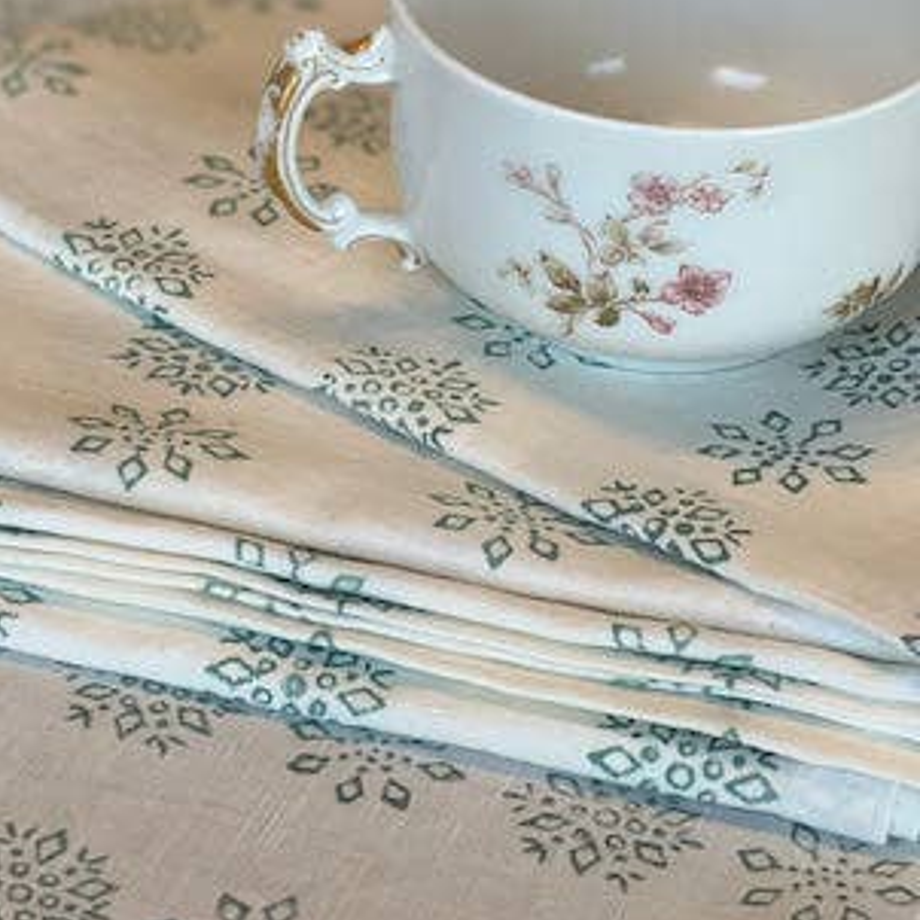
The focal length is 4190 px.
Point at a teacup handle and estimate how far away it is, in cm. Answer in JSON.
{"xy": [287, 120], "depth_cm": 68.7}
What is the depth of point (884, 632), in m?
0.636
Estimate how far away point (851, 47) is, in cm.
72.9
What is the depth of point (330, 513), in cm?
66.4
